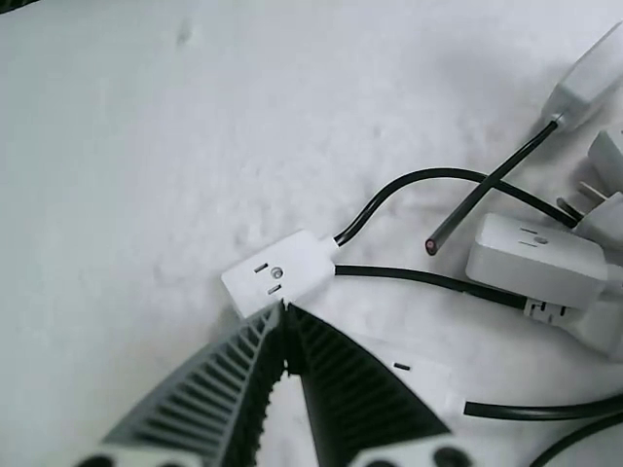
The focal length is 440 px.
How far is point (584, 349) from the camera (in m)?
0.168
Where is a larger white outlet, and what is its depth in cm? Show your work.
Location: (540, 259)
Endpoints: (528, 297), (549, 228)
Size in pixels = √((549 − 528)² + (297 − 228)²) = 72 px
Actual size ≈ 2.8 cm
Distance from the camera = focal length × actual size ÷ size in pixels = 440 × 2.8 ÷ 72 = 17.1 cm
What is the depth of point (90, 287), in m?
0.228
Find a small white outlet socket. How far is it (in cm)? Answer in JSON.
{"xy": [279, 272], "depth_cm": 18.4}
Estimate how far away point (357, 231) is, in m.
0.199
